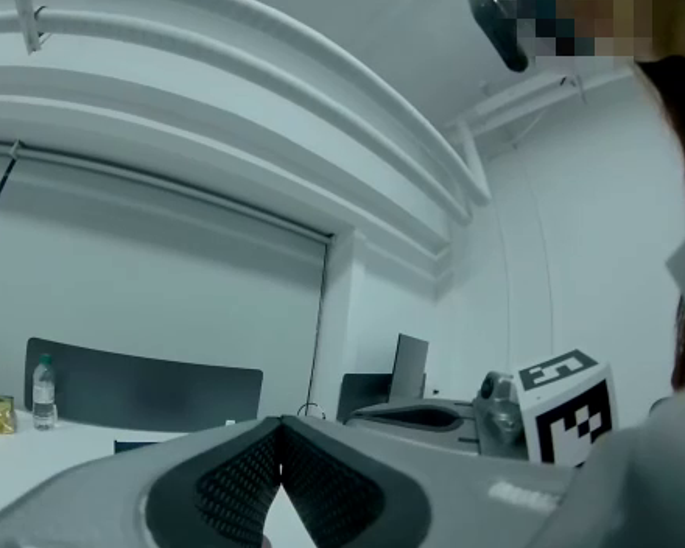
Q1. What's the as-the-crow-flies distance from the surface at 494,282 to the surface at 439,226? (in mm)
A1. Approximately 616 mm

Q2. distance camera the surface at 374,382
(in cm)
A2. Approximately 121 cm

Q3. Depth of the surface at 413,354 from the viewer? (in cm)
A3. Approximately 120 cm

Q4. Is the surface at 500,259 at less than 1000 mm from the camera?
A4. No

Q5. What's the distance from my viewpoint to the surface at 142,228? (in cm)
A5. Approximately 80 cm

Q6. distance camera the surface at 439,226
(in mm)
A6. Approximately 1967 mm

